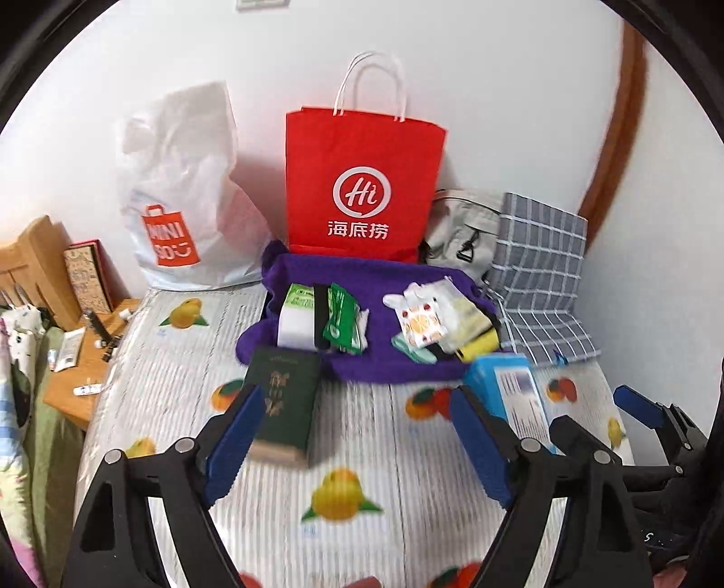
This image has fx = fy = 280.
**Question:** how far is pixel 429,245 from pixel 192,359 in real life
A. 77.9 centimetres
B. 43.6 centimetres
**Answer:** B.

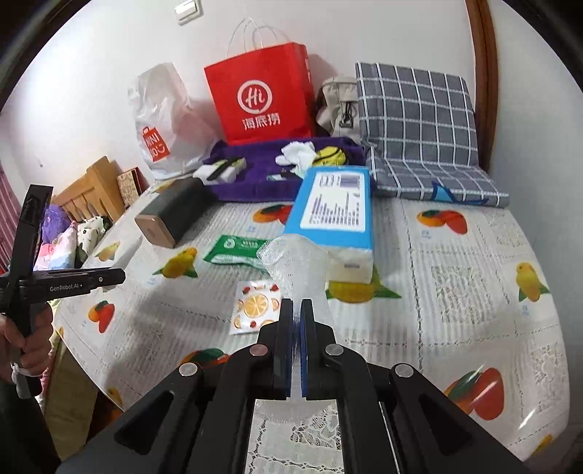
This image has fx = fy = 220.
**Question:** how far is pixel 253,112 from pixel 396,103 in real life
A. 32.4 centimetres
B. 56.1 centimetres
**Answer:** A.

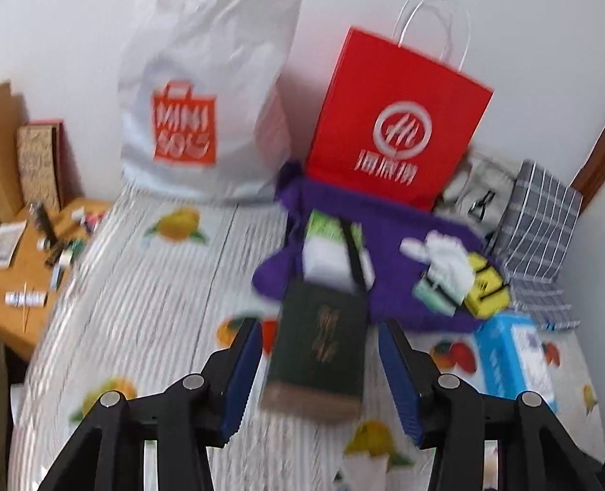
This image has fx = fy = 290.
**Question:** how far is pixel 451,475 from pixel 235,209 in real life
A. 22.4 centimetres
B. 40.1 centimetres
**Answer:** B.

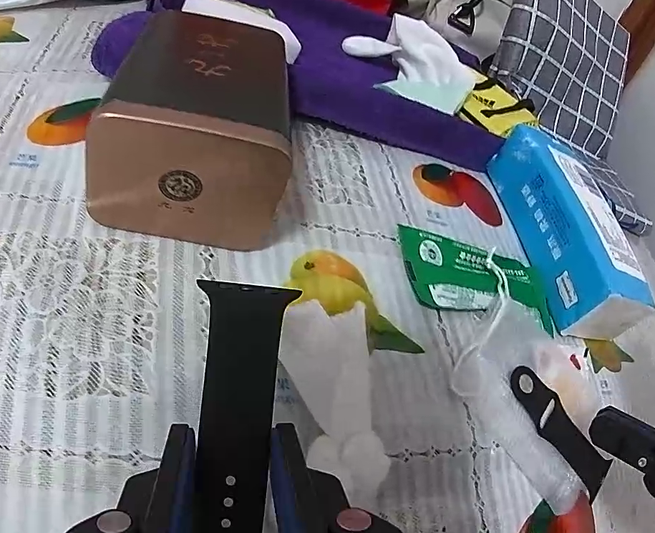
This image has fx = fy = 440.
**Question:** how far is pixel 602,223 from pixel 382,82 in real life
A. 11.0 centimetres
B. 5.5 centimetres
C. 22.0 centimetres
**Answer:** C.

